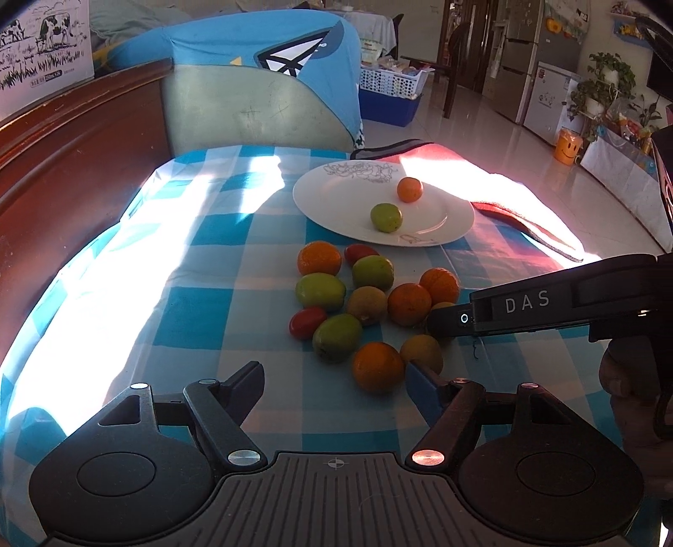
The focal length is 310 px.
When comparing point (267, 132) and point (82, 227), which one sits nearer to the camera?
point (82, 227)

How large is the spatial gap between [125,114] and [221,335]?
325mm

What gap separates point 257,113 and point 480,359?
45.4 cm

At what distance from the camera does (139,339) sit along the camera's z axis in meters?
0.200

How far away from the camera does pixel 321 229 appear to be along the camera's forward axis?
1.001 feet

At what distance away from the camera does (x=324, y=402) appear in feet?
0.597

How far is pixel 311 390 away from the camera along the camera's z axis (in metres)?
0.187

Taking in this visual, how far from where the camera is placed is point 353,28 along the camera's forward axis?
1.152 ft

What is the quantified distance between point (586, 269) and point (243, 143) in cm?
50.2

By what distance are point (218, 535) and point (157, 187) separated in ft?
1.492

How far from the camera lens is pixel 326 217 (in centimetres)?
29.9

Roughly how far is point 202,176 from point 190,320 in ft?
0.896

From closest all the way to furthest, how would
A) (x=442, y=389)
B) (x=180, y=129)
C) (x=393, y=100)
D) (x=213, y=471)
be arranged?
(x=213, y=471) → (x=442, y=389) → (x=180, y=129) → (x=393, y=100)

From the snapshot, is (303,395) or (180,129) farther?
(180,129)

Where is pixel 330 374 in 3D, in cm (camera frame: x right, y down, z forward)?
(-0.5, 5.3, 19.5)

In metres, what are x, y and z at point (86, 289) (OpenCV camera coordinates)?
(-0.241, -0.001, 0.231)

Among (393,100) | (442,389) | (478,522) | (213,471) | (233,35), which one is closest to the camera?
(478,522)

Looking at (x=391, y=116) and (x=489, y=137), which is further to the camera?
(x=489, y=137)

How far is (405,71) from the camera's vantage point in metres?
1.439

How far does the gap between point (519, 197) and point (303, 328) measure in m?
0.416

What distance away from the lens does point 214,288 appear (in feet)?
0.788

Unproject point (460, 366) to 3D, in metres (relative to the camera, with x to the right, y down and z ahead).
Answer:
(0.085, 0.052, 0.203)

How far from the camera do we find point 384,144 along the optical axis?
55.87 inches
